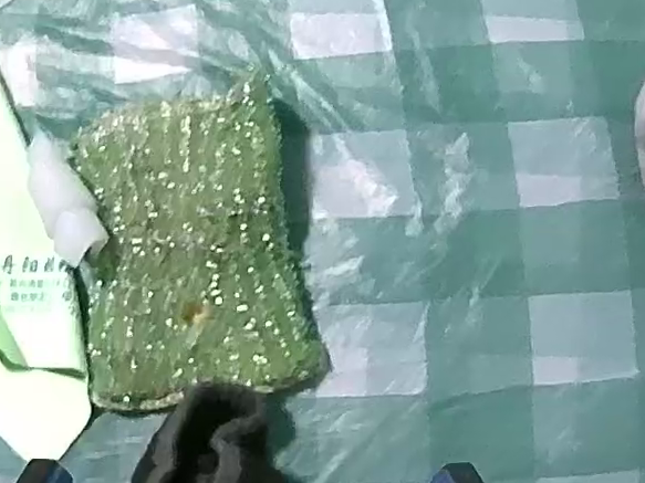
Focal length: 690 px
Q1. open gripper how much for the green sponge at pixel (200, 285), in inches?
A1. approximately 2.6 in

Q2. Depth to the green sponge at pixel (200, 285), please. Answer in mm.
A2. approximately 218 mm

